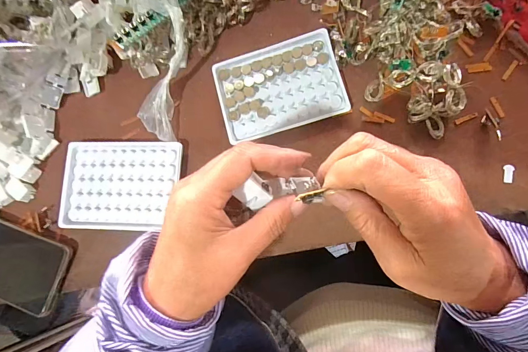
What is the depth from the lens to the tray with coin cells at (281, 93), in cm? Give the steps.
Edges: (220, 106), (338, 69)
True size across the line of sight: about 13.3 cm
Size in pixels = sqrt((338 - 220)^2 + (106 - 69)^2) = 124 px
Focal length: about 310 px
Depth = focal length * true size / size in pixels = 310 * 13.3 / 124 = 33.2 cm
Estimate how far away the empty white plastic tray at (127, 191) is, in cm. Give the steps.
Edges: (62, 179), (179, 179)
True size across the line of sight: about 12.7 cm
Size in pixels = 179 - 62 = 117 px
Depth = focal length * true size / size in pixels = 310 * 12.7 / 117 = 33.6 cm
